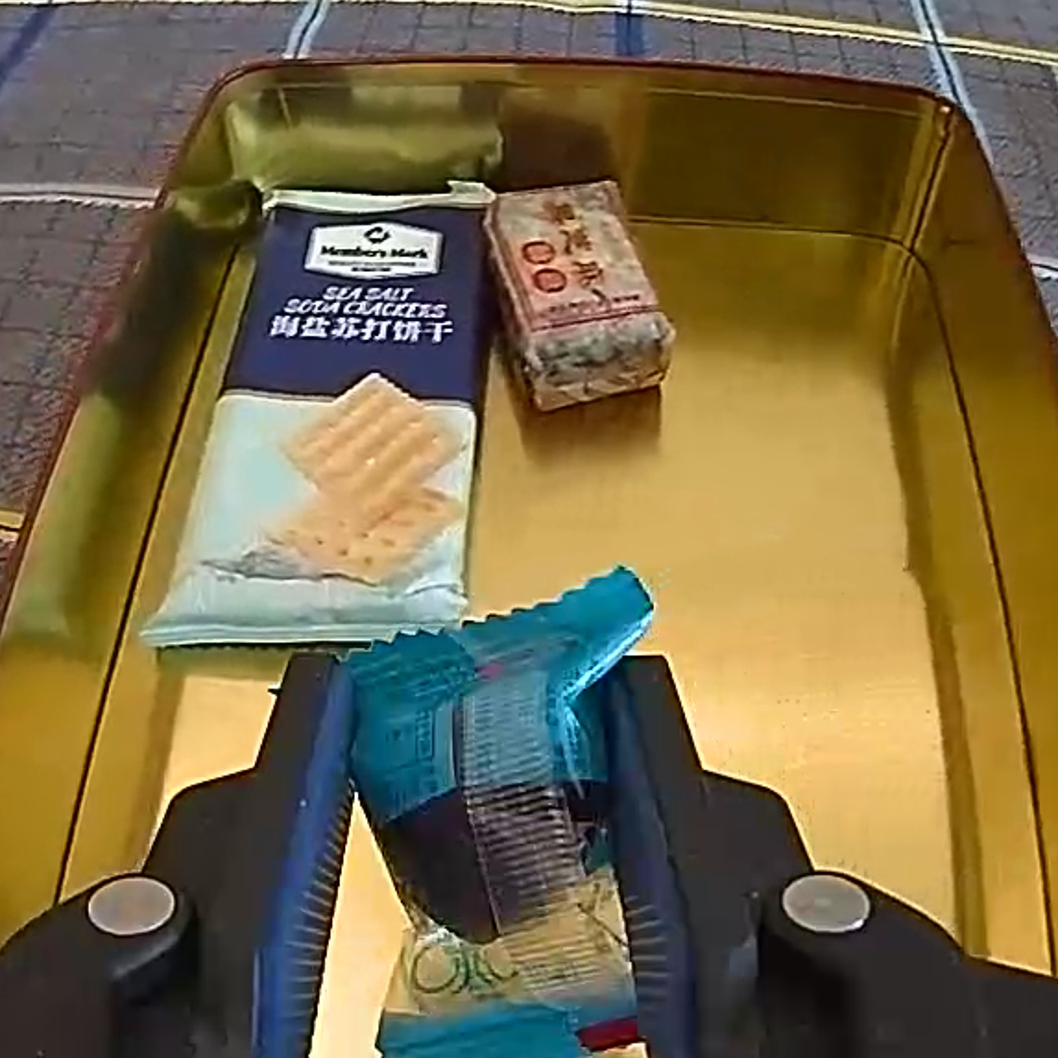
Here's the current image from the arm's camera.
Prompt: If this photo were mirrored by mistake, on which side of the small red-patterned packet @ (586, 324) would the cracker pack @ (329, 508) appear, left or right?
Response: Right.

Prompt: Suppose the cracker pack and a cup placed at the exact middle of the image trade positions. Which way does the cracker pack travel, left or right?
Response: Right.

